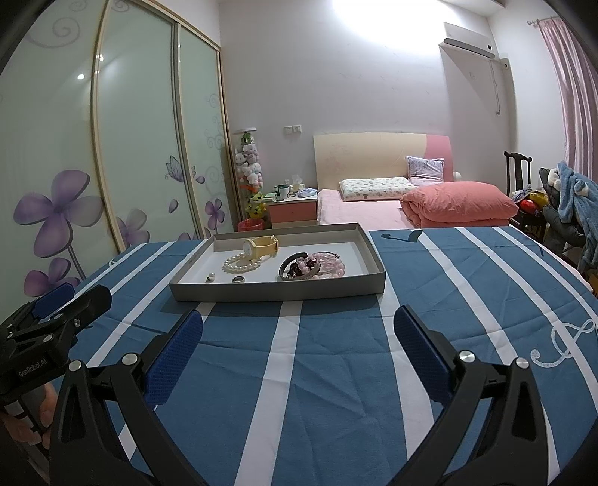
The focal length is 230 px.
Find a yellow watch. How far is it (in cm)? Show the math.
Pixel: (268, 245)
Endpoints: (243, 251), (278, 244)
Size in pixels = sqrt((278 - 243)^2 + (251 - 244)^2) = 36 px
True size: about 6.9 cm
Depth = focal length * true size / size in pixels = 230 * 6.9 / 36 = 44.1 cm
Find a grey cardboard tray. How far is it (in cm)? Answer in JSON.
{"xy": [364, 277], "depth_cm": 29.1}
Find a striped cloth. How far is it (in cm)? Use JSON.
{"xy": [310, 392], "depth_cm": 18.0}
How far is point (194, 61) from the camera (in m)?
1.390
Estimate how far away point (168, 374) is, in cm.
6.6
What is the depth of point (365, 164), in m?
2.104
